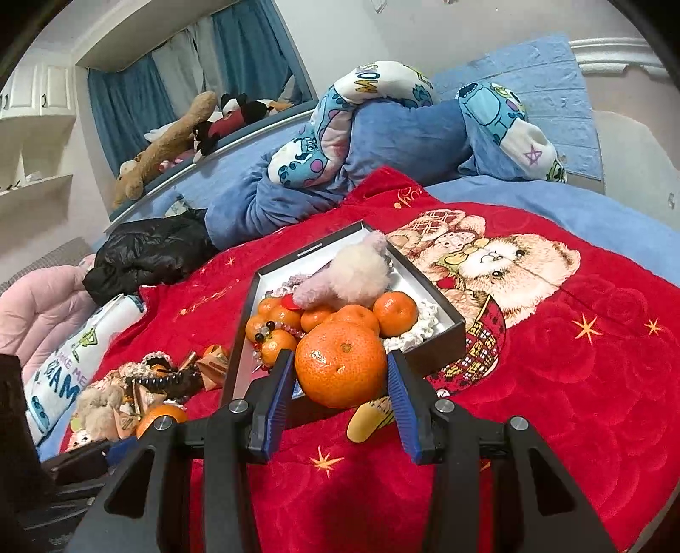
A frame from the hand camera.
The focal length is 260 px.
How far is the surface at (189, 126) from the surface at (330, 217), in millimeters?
approximately 1138 millimeters
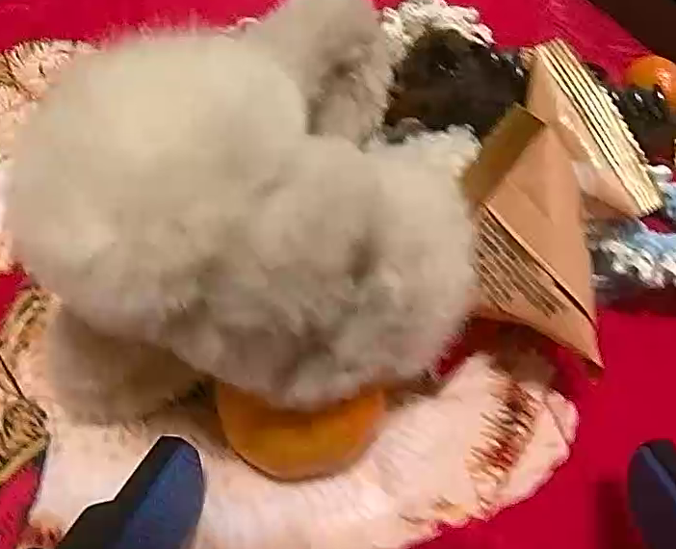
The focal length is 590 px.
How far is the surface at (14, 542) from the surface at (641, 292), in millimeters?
approximately 181 millimeters
